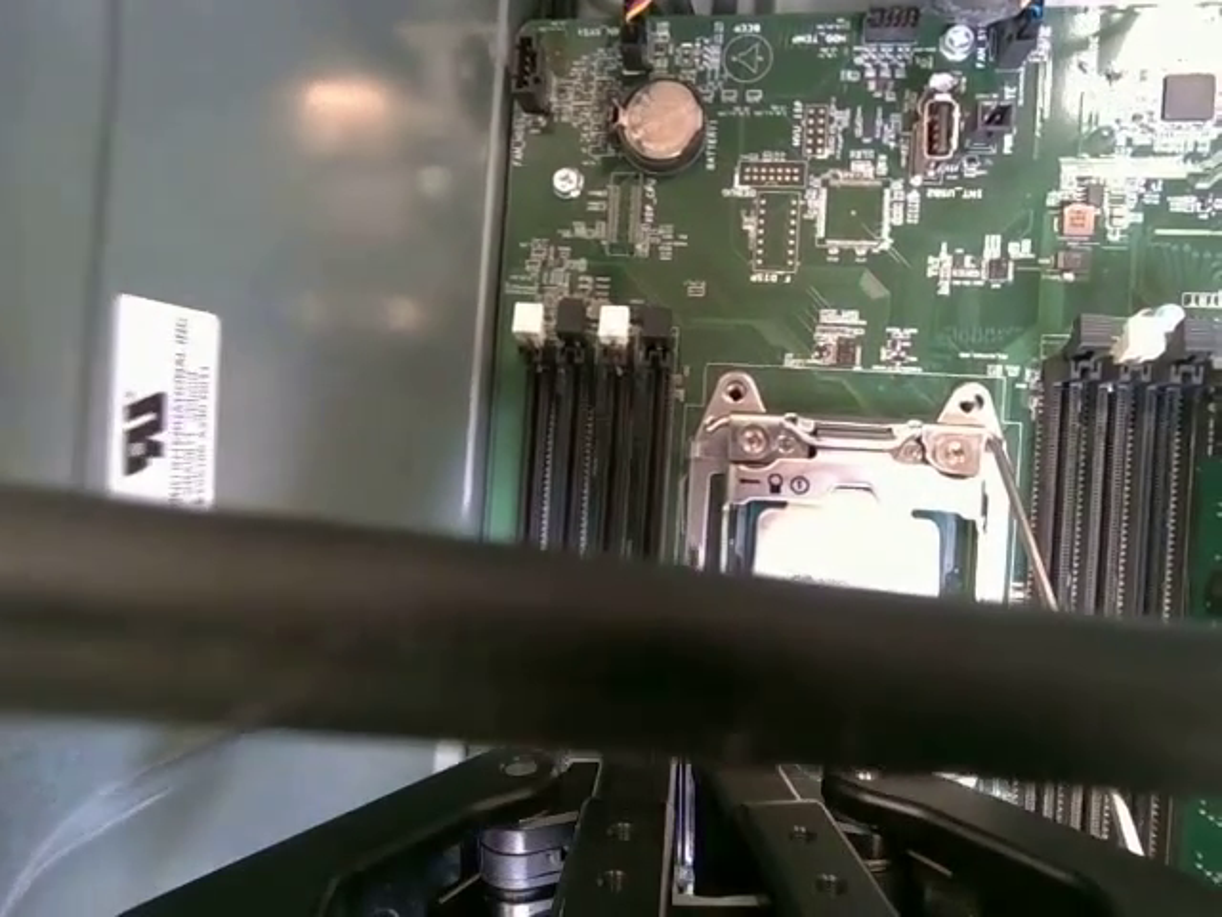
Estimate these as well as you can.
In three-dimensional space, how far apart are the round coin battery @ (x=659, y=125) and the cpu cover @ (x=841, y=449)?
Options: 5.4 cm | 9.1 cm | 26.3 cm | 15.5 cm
9.1 cm
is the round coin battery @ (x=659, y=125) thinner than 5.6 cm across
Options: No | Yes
Yes
